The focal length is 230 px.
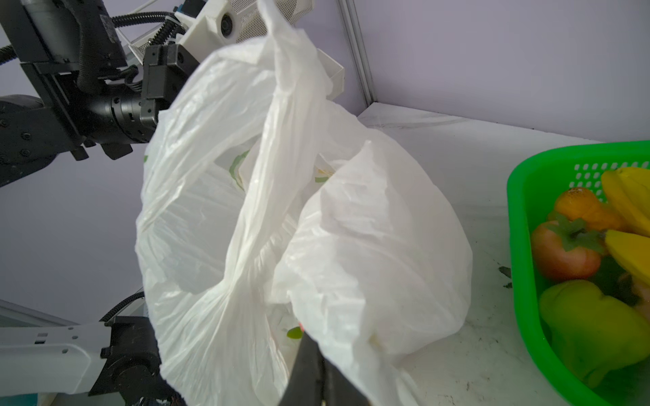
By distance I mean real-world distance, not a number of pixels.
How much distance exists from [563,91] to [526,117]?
0.068 metres

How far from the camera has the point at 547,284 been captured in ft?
0.840

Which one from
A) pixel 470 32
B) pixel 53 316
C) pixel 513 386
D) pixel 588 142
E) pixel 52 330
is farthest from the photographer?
pixel 53 316

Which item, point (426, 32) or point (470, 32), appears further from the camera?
point (426, 32)

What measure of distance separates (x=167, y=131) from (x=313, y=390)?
0.369ft

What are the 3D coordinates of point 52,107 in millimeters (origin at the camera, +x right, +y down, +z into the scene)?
(-226, -70, 191)

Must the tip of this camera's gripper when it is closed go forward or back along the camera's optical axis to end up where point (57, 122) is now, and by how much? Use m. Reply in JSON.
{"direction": "forward", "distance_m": 0.099}

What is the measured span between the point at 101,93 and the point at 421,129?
57.6 cm

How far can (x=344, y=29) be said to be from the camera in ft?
2.086

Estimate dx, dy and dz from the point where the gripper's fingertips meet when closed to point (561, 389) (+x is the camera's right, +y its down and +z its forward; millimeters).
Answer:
(179, 83, 74)

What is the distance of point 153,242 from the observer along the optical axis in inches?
5.23

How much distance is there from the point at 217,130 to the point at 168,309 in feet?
0.344

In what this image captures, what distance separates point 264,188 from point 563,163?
36.8 centimetres

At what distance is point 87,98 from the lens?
0.695 feet

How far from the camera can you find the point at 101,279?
55.7 cm

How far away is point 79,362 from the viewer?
10.90 inches

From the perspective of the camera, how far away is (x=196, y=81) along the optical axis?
3.73 inches

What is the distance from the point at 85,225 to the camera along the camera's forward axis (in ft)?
1.628

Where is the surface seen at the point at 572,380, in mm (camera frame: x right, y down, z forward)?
(186, 128, 169)

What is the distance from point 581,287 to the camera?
0.217 metres

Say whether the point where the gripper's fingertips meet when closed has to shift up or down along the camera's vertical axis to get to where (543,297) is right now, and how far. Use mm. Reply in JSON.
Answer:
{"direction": "down", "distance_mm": 48}

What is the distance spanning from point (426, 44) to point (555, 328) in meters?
0.528

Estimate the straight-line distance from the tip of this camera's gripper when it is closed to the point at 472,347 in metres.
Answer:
0.281

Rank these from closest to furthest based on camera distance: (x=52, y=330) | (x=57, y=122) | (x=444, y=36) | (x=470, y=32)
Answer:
(x=57, y=122)
(x=52, y=330)
(x=470, y=32)
(x=444, y=36)

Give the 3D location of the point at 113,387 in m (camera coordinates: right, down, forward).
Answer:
(-0.276, 0.238, 0.302)

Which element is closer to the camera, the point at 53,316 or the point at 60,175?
the point at 60,175

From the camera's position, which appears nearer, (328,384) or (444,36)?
(328,384)
